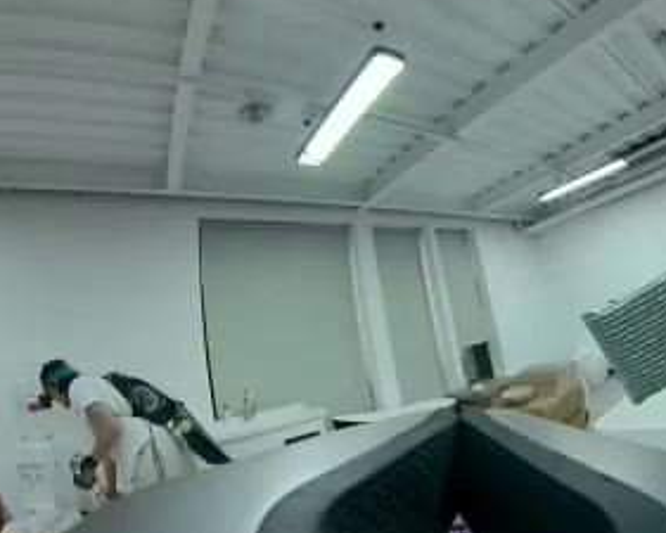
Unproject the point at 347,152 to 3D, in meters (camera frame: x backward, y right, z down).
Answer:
(-3.152, 0.099, -1.017)

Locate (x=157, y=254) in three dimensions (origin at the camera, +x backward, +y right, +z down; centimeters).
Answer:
(-313.6, -151.3, -8.2)

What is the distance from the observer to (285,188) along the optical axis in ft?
11.485

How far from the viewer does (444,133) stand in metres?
2.585

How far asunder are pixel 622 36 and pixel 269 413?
4.058 m

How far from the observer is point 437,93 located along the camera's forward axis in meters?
2.363

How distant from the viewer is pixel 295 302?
3629 millimetres

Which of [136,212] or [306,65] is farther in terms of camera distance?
[136,212]

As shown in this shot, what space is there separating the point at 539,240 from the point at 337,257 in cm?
345.6

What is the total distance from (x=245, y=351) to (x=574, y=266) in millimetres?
4597

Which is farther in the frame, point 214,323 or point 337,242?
point 337,242

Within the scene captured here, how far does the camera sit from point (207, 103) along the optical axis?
2325 millimetres

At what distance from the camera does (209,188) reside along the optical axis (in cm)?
321.1

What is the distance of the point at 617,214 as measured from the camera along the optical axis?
3864 mm

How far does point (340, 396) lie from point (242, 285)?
1.413 metres

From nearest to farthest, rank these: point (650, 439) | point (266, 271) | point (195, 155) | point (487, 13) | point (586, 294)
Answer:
point (650, 439), point (487, 13), point (195, 155), point (266, 271), point (586, 294)

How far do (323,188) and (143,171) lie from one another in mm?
1659

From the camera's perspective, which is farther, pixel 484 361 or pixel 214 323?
pixel 484 361

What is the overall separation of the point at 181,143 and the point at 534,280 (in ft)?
16.444

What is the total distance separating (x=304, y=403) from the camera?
339.1 centimetres

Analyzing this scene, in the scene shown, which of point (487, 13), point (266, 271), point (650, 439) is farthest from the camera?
point (266, 271)

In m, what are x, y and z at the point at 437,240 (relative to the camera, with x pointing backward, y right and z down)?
(-4.546, 1.350, -0.335)

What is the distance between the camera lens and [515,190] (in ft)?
12.722
